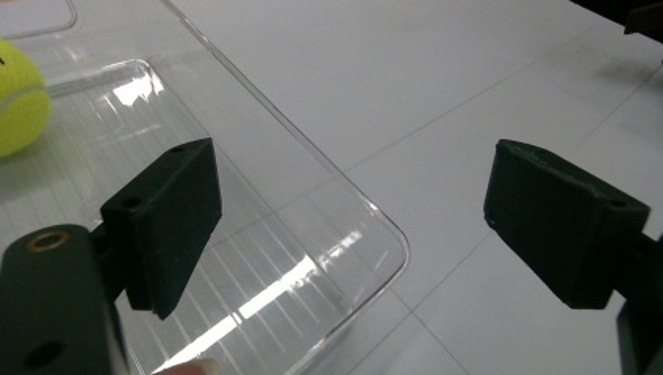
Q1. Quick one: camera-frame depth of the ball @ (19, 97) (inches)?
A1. 6.5

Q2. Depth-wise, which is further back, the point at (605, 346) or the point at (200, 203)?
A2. point at (605, 346)

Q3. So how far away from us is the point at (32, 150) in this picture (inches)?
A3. 7.3

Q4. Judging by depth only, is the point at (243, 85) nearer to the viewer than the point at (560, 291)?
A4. no

